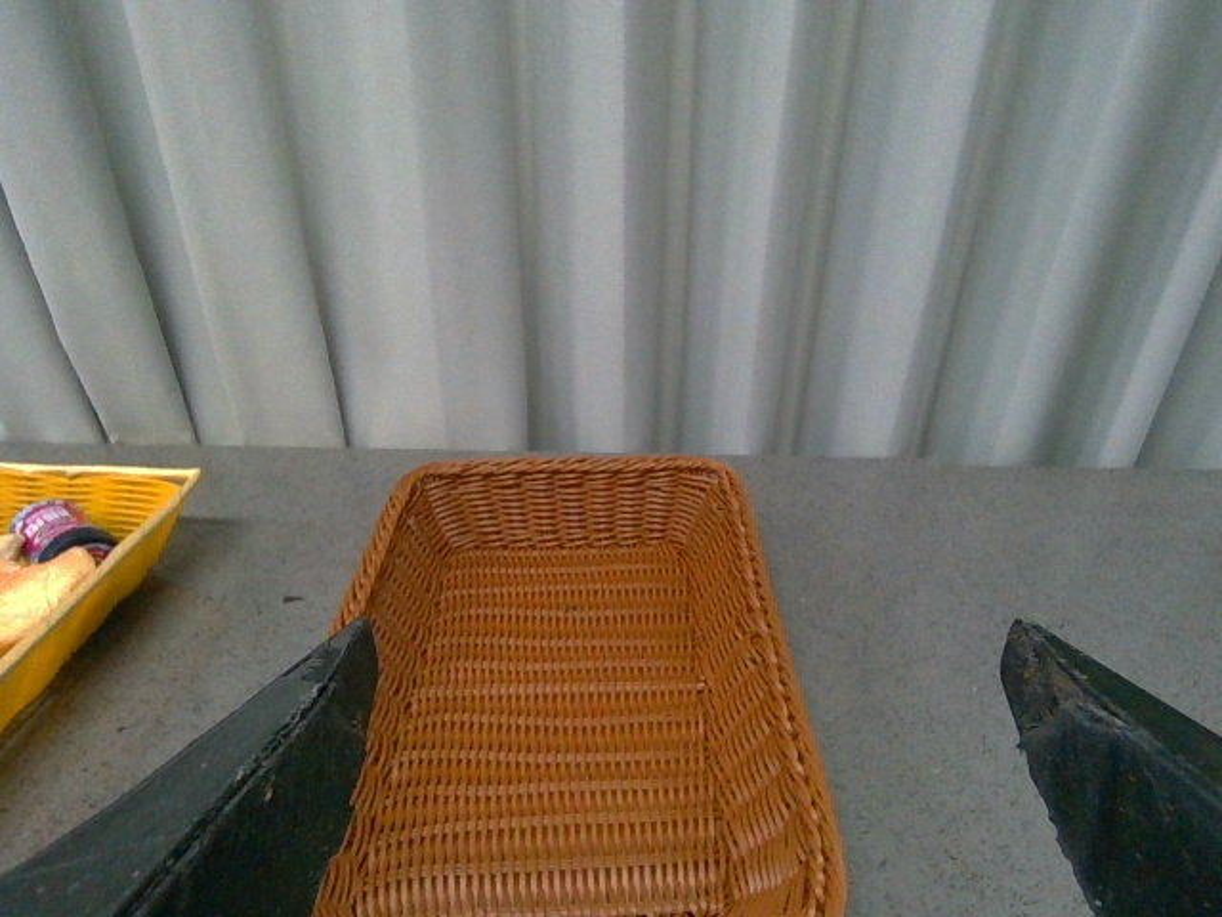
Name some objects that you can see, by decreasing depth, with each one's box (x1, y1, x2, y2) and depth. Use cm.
1. white curtain: [0, 0, 1222, 466]; 63.5 cm
2. yellow bin: [0, 462, 200, 730]; 55.0 cm
3. beige plush toy: [0, 535, 95, 655]; 45.4 cm
4. brown wicker basket: [315, 458, 846, 917]; 43.5 cm

